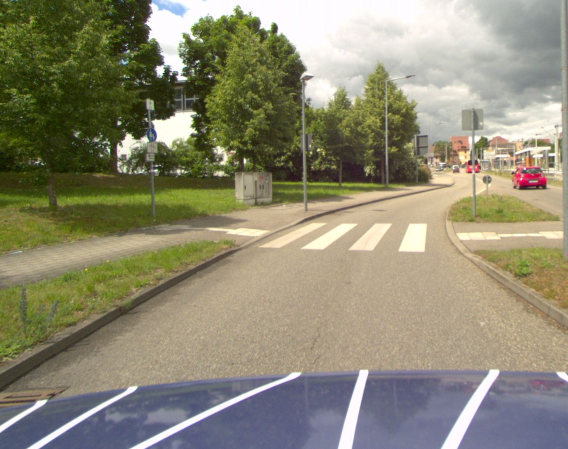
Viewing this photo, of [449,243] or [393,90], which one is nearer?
[449,243]

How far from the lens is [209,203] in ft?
51.7

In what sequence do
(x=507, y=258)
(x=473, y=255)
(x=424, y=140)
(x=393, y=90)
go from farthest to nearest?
(x=424, y=140), (x=393, y=90), (x=473, y=255), (x=507, y=258)

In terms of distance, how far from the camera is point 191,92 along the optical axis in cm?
2257

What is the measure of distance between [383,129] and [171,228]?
24.1 m

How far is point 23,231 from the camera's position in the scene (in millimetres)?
9961

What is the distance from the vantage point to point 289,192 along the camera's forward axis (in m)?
22.5

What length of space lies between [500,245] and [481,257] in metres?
1.27

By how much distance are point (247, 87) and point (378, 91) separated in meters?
17.3

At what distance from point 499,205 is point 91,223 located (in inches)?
509

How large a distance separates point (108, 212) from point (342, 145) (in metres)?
15.0

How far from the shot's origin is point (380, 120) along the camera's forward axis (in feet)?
96.5

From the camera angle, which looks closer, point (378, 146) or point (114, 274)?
point (114, 274)

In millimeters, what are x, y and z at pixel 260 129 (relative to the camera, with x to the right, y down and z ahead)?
(-881, -4189, 17147)

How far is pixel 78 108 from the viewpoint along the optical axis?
10.5 meters

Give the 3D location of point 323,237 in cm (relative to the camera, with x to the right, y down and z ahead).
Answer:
(110, 33, 1004)

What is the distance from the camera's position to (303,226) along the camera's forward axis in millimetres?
12378

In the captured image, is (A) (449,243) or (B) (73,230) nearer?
(A) (449,243)

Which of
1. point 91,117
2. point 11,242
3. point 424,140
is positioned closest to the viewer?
point 11,242

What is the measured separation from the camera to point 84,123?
10471 mm

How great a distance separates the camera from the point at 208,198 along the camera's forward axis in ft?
55.3

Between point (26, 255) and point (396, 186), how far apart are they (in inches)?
989

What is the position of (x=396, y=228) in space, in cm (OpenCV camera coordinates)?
(333, 15, 1094)
